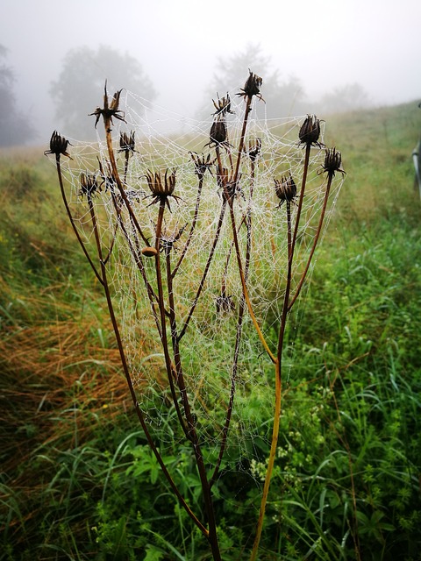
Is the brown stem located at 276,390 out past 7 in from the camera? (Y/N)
Y
